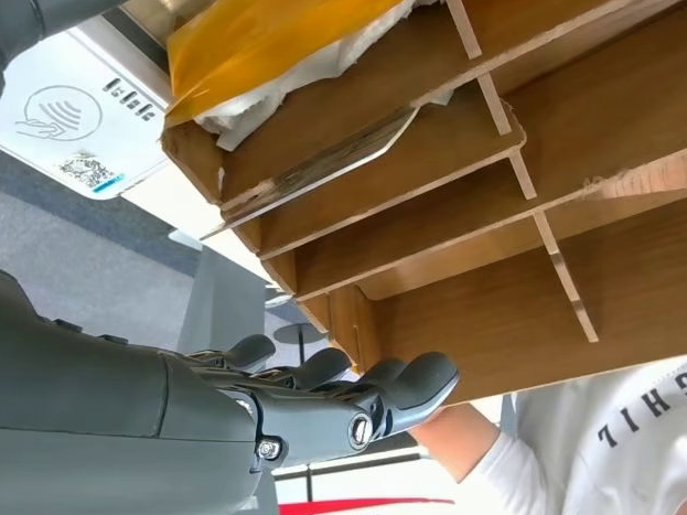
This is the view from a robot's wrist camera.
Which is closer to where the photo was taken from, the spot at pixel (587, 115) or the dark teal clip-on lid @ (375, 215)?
I can't answer that: there isn't a dark teal clip-on lid in the photo.
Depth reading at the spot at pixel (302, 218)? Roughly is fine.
The spot at pixel (302, 218) sits about 18 cm away.
